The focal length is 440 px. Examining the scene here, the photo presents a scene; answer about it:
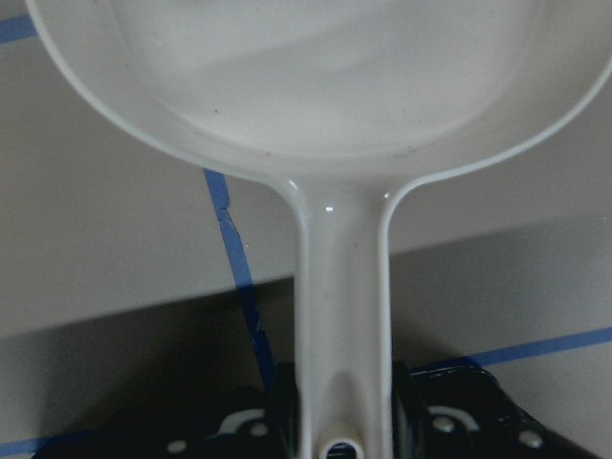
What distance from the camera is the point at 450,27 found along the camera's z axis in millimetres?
207

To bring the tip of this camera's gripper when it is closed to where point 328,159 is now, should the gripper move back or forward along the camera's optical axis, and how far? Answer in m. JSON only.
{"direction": "forward", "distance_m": 0.052}

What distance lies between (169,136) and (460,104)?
13.8 centimetres

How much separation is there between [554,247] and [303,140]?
0.158 m

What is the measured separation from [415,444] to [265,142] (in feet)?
0.482

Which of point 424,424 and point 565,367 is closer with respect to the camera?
point 424,424

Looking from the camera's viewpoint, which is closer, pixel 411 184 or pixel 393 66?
pixel 411 184

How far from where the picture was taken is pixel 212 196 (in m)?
0.243

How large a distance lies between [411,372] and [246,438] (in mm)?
186

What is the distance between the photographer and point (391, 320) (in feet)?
0.871

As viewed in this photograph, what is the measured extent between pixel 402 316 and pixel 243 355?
9.8 centimetres

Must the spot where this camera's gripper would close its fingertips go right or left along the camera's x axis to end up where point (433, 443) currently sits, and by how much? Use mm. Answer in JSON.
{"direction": "right", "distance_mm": 18}

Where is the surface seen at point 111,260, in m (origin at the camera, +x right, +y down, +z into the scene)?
(-0.111, 0.017, 0.252)

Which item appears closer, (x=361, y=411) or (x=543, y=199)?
(x=361, y=411)

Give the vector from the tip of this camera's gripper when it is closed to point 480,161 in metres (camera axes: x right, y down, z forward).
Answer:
(0.062, -0.088, 0.031)

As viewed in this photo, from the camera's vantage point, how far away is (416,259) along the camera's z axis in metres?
0.255

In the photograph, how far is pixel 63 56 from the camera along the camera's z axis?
0.563 feet

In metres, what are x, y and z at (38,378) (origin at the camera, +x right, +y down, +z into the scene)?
(-0.165, 0.091, 0.271)

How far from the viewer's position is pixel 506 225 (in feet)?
0.822

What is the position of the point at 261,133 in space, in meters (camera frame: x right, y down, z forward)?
(-0.022, -0.047, 0.214)

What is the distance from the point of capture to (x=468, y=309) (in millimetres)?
265

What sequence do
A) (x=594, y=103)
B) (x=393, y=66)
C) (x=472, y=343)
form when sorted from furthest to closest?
(x=472, y=343) > (x=594, y=103) > (x=393, y=66)

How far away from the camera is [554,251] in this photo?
0.255 metres

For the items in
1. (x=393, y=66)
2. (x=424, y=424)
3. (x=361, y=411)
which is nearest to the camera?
(x=424, y=424)

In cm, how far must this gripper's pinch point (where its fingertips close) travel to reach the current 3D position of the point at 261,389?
12.9

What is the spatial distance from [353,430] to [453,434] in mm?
45

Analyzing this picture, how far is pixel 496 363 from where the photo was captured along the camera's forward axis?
0.899 feet
